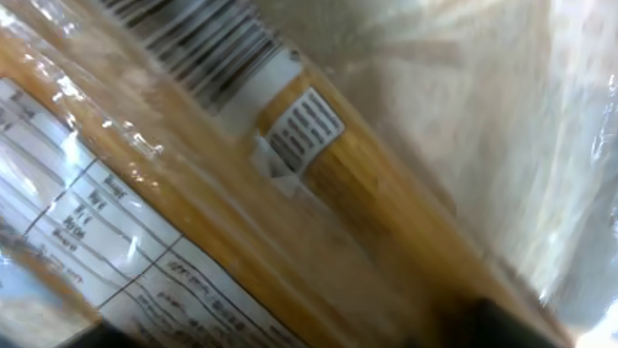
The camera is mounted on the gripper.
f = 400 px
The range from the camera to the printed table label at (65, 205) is 3 in.
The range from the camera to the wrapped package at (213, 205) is 3 in.
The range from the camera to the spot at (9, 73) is 3 in.
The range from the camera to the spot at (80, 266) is 3 in.
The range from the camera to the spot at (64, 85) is 3 in.
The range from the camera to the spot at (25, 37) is 3 in.
